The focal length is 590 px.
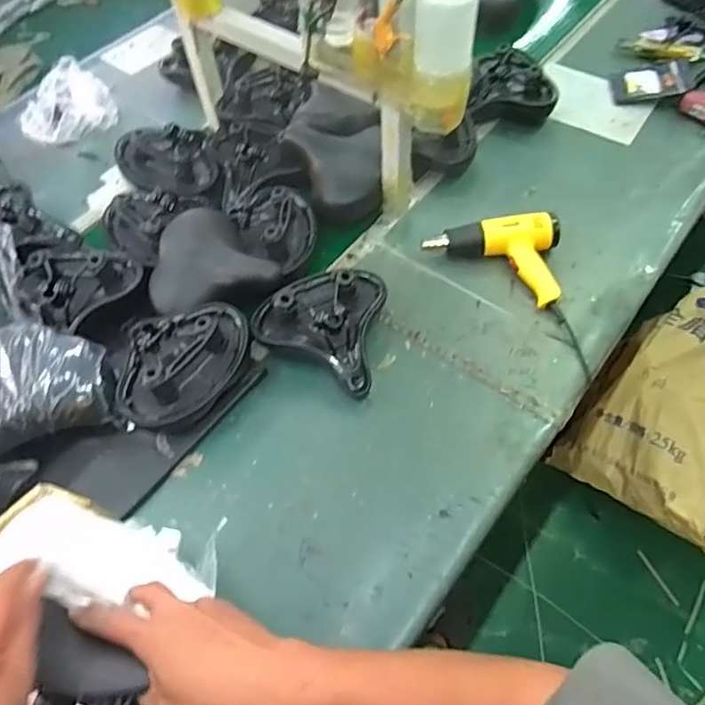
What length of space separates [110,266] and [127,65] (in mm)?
989

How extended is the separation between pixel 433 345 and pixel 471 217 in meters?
0.344

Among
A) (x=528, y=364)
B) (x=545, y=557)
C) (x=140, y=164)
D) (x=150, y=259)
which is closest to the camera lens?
(x=528, y=364)

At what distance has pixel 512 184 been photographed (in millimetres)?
1340

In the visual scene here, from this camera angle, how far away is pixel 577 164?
1384 mm

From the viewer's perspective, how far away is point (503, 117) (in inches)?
57.31

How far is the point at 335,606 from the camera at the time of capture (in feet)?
2.873

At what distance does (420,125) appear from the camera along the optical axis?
1060mm

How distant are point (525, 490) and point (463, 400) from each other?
0.810m

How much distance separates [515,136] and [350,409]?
0.844m

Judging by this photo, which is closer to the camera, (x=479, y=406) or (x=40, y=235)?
(x=479, y=406)

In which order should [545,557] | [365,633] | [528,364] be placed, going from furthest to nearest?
[545,557], [528,364], [365,633]

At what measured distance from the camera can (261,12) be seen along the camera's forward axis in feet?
5.468

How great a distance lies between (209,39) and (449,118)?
703mm

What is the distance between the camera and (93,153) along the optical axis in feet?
5.013

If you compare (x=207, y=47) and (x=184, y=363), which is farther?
(x=207, y=47)

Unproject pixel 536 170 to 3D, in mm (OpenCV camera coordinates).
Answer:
(429, -425, 1376)

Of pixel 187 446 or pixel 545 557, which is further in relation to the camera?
pixel 545 557

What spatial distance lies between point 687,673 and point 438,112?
1.477m

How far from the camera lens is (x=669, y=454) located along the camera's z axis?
140.7cm

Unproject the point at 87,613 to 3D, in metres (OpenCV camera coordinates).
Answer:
(-0.219, 0.216, 0.494)

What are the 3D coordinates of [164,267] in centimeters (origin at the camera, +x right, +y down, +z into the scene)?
(-35.6, -16.0, 112.6)

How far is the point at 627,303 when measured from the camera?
1150 mm
